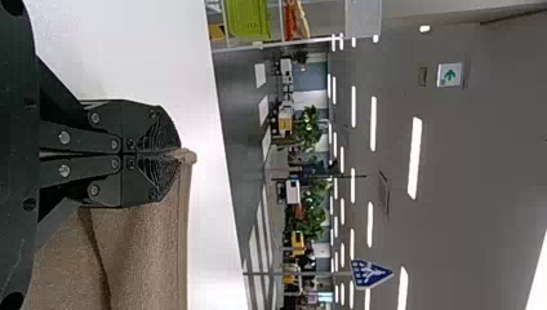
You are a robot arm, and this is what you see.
How long is the sign at (370, 274), as best you can tell? In meters, please. Digits only. Answer: 0.48
Tell me the distance between the camera and the sign at (370, 274). In meters, please. Digits only. Answer: 3.40
